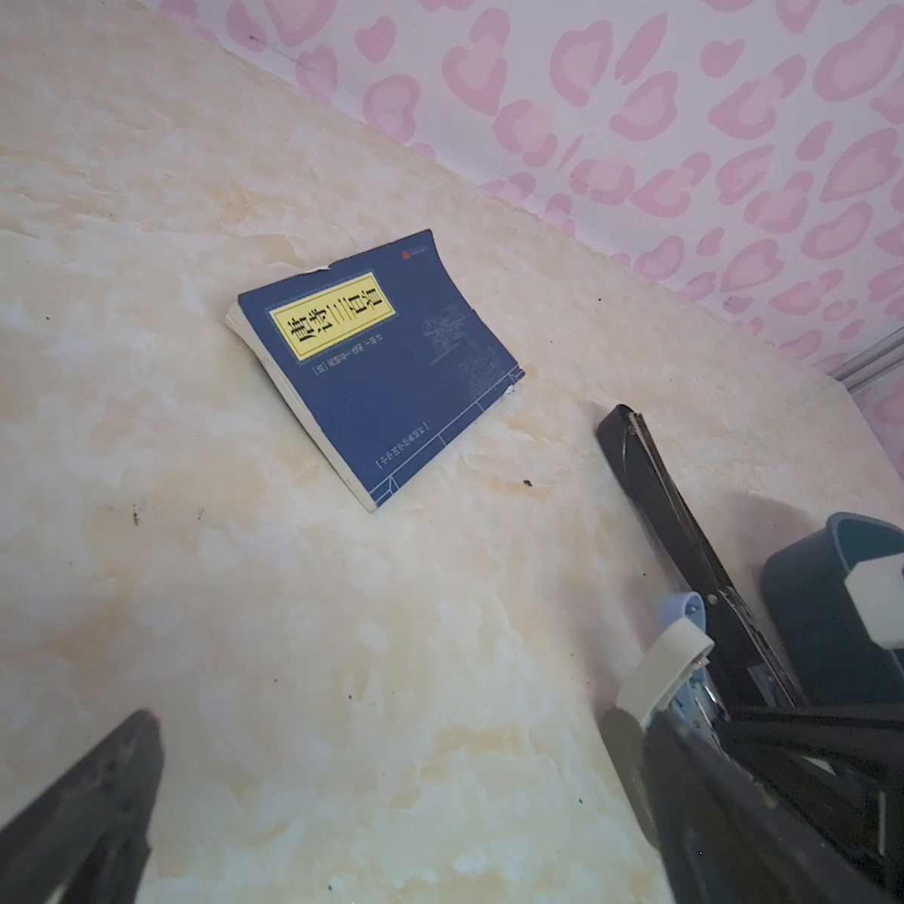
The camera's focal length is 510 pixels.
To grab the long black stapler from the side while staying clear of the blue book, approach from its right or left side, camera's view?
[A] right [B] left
A

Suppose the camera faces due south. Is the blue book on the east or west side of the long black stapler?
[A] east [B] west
A

